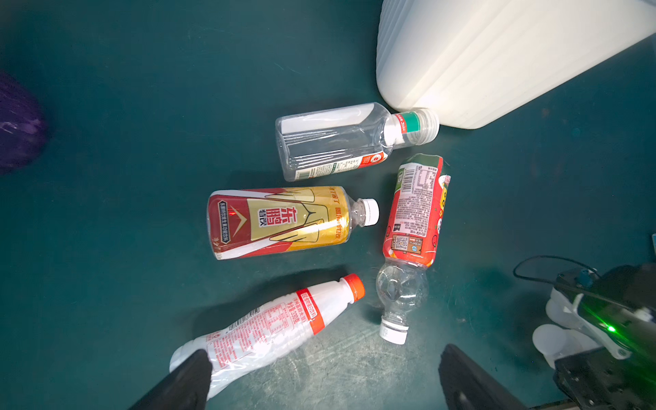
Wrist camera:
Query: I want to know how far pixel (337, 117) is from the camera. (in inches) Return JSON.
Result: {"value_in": 10.2}
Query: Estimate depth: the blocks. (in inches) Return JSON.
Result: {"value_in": null}
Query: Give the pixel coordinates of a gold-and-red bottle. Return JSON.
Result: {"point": [281, 221]}
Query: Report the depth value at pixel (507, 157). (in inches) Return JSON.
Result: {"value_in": 14.4}
